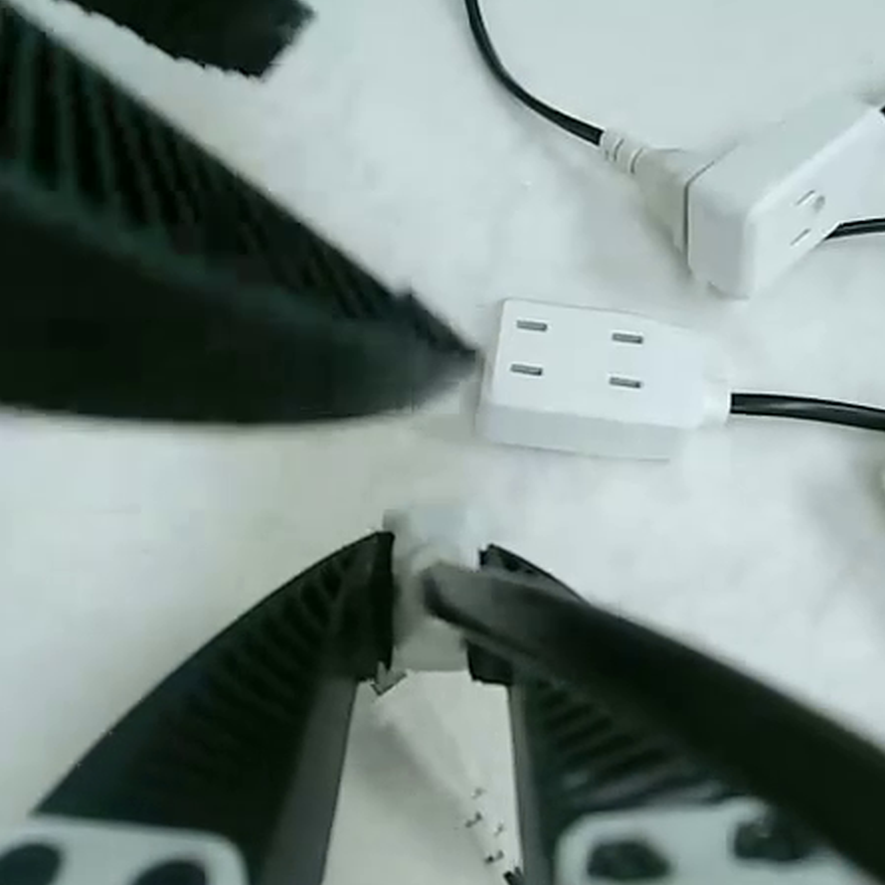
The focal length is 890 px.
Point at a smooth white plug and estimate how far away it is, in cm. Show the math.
Location: (581, 380)
Endpoints: (487, 368), (728, 398)
Apparent span = √((728 - 487)² + (398 - 368)²) = 243 px
Actual span ≈ 5.7 cm
Distance from the camera = focal length · actual span / apparent span = 890 · 5.7 / 243 = 20.9 cm
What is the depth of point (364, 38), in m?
0.277
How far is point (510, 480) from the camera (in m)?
0.203
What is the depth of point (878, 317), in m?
0.224
